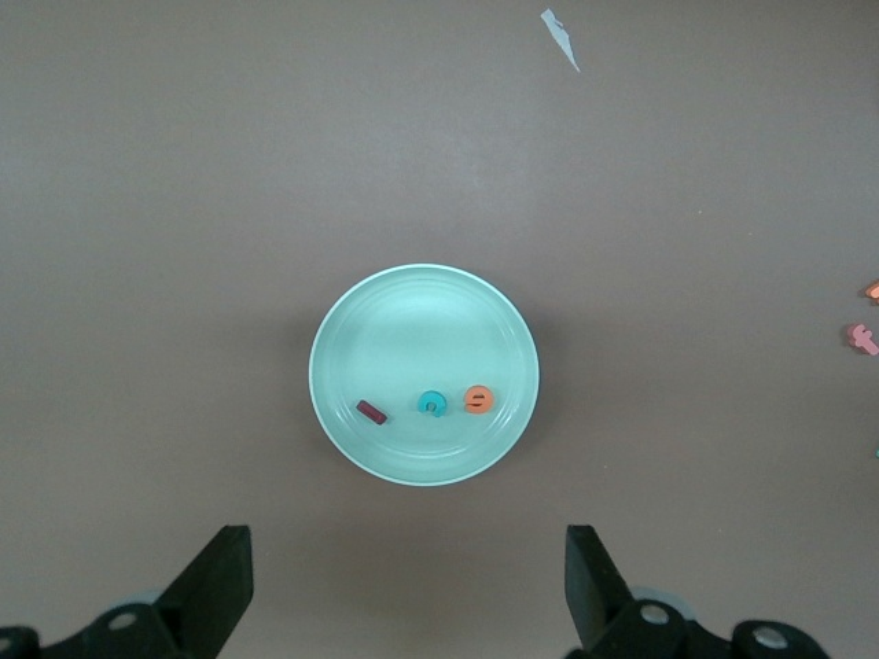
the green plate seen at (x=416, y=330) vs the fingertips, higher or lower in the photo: higher
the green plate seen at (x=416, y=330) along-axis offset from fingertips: 31.0 cm
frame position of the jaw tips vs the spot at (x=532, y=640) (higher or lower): higher
